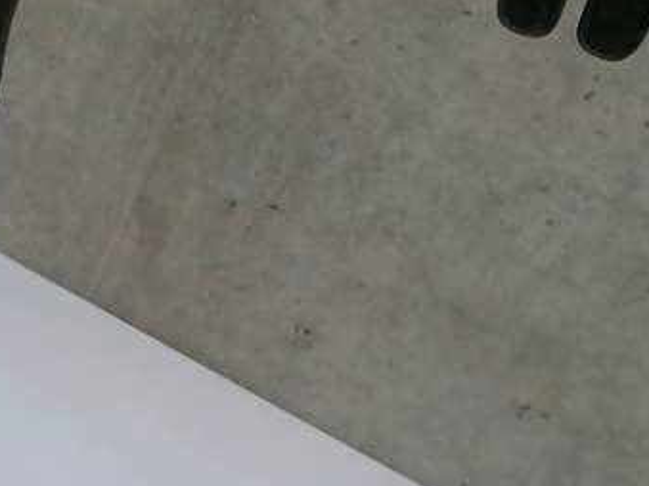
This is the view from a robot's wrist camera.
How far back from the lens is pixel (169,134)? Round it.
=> 70 centimetres.
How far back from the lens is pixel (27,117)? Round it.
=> 73 centimetres.
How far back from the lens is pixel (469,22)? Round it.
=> 63 centimetres.
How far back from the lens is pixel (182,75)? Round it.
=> 69 centimetres.
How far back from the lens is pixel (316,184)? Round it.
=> 68 centimetres.
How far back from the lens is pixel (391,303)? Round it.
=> 68 centimetres.
